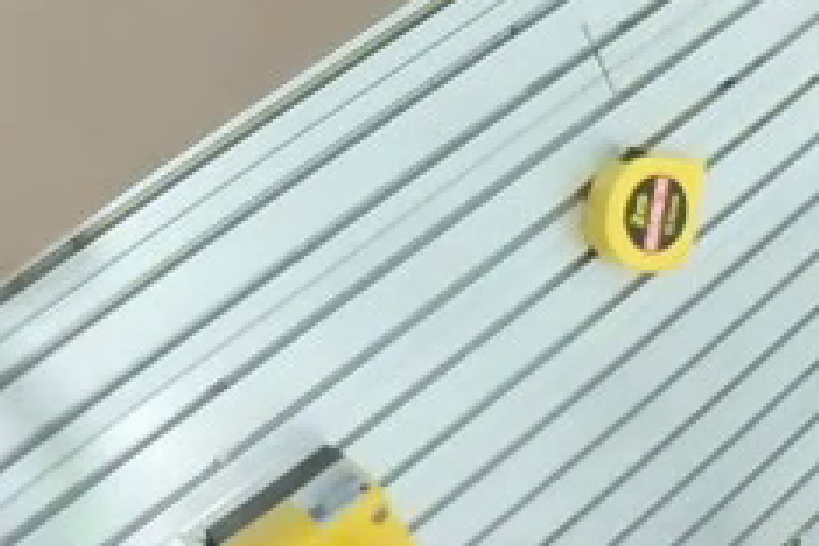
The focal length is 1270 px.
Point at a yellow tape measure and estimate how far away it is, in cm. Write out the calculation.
Position in the image: (645, 211)
Opposite edges: (645, 152), (645, 274)
Size in pixels = 274 − 152 = 122 px
Physical size ≈ 6.1 cm
Distance from the camera = focal length × physical size / size in pixels = 1270 × 6.1 / 122 = 63.5 cm
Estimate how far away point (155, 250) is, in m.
0.537
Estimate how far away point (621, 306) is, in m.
0.652
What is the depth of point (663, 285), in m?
0.662
